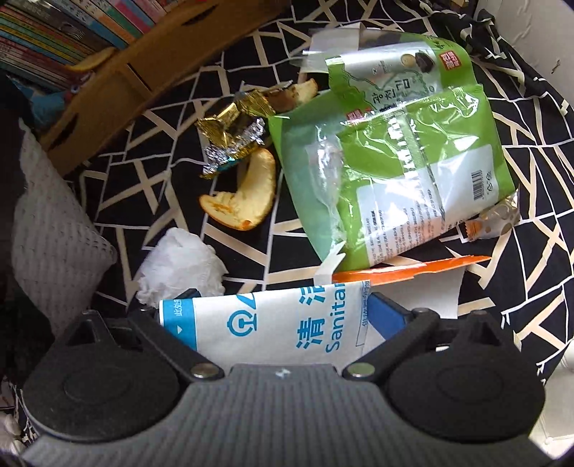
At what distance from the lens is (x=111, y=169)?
11.23 inches

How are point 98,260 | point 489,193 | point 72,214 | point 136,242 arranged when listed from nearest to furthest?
1. point 489,193
2. point 72,214
3. point 98,260
4. point 136,242

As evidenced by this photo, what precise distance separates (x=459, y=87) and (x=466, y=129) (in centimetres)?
4.4

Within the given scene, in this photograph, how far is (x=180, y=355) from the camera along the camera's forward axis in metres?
0.062

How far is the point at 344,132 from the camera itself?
0.222 meters

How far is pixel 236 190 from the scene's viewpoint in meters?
0.248

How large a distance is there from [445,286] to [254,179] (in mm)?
189

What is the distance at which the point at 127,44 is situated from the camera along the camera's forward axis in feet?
0.764

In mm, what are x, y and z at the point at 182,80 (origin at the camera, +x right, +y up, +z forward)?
(-137, 202, 300)

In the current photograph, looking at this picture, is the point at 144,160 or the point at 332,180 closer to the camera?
the point at 332,180

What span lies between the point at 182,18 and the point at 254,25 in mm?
107

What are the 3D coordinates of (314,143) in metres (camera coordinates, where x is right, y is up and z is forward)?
(0.027, 0.078, 0.229)

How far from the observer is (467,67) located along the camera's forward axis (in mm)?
169

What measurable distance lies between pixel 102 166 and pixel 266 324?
1.067 ft

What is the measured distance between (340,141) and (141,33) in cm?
28.7

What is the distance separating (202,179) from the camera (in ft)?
0.837

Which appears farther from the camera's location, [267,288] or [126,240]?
[126,240]

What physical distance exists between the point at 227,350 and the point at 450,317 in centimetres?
18.5

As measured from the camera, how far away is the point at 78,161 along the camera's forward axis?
11.48 inches

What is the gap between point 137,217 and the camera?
26.0 centimetres

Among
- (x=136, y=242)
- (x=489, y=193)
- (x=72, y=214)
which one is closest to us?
(x=489, y=193)

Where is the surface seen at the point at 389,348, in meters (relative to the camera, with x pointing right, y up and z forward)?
(0.029, -0.033, 0.065)

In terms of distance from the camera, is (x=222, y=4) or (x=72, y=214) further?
(x=222, y=4)
